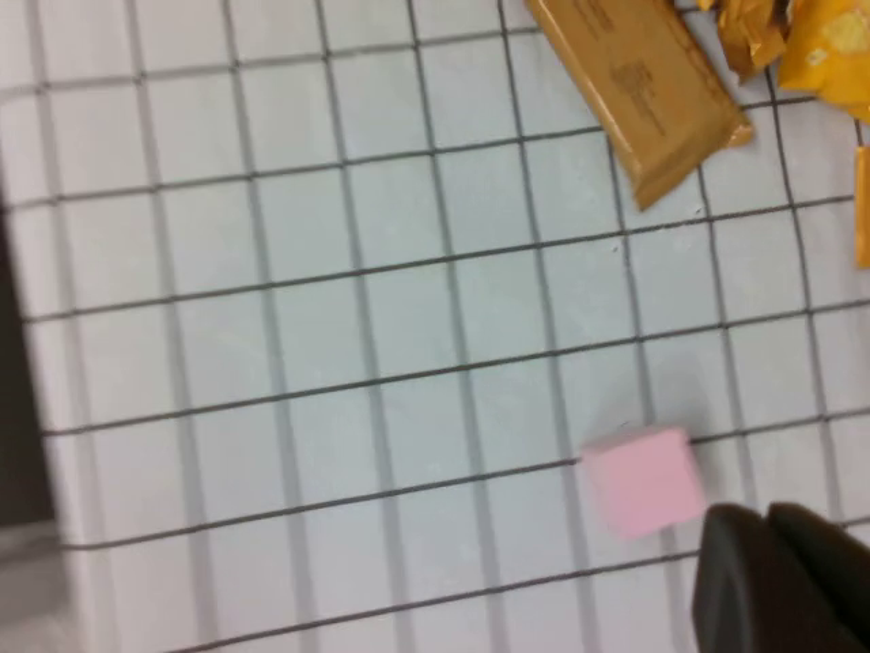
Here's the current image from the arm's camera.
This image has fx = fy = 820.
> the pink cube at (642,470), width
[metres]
Approx. 0.041 metres.
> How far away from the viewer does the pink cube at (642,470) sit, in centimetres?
Approx. 34.1 centimetres.
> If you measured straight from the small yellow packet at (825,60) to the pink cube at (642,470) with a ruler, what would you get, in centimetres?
Approx. 19.9 centimetres.
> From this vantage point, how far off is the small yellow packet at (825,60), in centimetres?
Approx. 36.6 centimetres.
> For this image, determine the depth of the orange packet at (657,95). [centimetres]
Approx. 36.7 centimetres.
